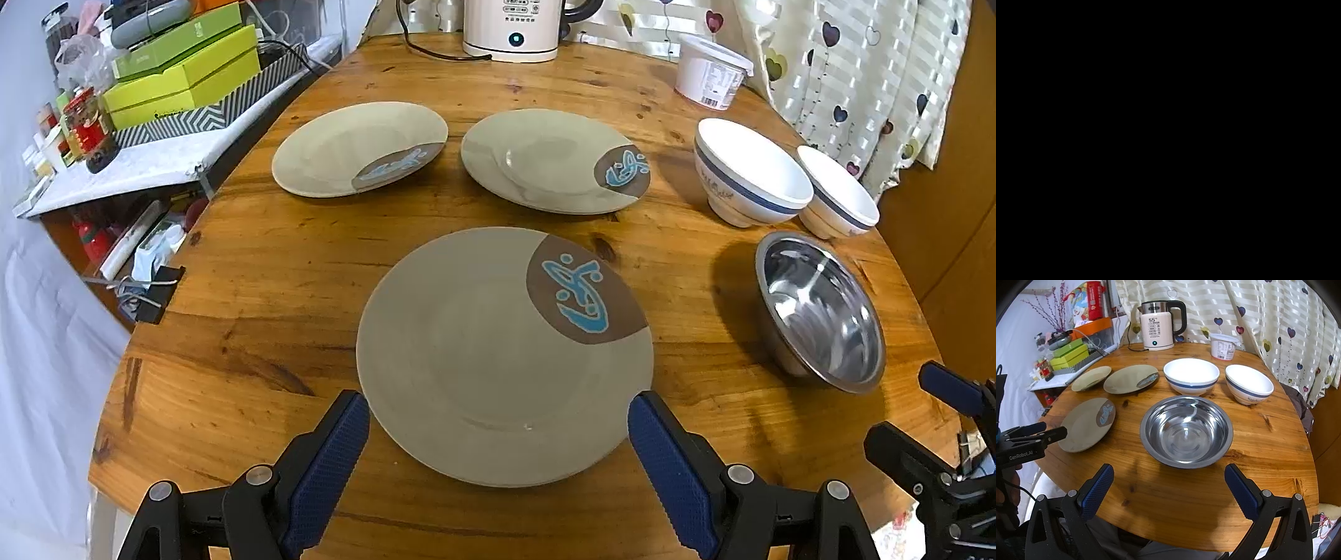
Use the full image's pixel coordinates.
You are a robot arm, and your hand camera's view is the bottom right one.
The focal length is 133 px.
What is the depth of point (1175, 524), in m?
0.131
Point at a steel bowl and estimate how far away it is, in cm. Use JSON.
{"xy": [1187, 430], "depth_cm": 21.9}
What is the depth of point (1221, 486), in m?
0.158
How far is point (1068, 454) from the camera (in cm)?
20.4
